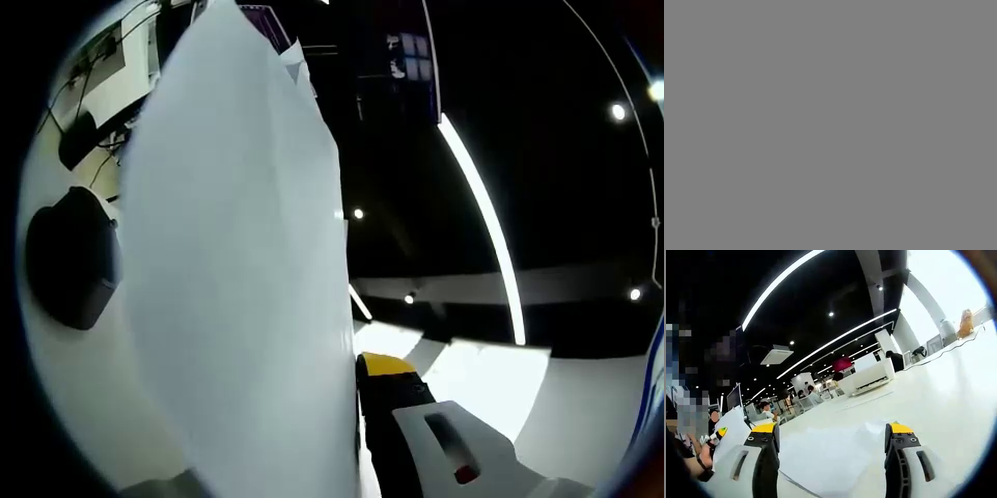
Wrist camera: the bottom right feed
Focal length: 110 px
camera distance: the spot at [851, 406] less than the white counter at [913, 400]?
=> No.
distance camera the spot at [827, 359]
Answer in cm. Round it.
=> 553cm.
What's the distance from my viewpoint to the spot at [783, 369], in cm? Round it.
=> 471cm.
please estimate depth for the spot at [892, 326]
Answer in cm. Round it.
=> 491cm.
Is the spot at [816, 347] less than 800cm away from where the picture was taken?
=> Yes.
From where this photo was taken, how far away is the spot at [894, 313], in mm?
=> 3639mm.
